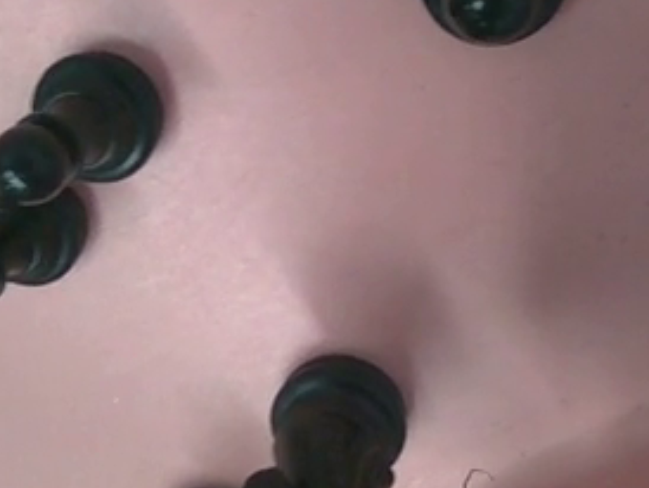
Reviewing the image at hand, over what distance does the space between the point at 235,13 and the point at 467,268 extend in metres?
0.040

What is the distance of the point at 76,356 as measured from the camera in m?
0.128

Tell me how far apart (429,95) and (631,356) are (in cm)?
4.0

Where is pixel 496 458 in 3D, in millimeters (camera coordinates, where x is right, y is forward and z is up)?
(22, 121, -28)

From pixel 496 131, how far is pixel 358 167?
0.054ft

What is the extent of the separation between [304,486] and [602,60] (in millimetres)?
57

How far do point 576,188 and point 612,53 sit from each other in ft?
0.052

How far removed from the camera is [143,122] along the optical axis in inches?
4.23

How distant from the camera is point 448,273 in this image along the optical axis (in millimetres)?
112

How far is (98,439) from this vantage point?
0.435ft

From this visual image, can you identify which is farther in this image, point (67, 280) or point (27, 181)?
point (67, 280)

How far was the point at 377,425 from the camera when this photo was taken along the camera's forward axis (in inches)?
4.54

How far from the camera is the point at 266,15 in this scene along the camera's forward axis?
104 mm

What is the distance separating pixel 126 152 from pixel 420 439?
53mm

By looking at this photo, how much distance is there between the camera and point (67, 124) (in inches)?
3.84

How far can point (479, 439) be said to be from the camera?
0.121 m

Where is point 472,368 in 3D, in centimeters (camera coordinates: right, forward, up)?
(1.9, 11.7, -1.6)

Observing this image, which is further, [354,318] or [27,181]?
[354,318]

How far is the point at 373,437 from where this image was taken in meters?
0.114

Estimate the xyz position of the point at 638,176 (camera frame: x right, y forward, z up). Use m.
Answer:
(0.035, 0.103, 0.008)
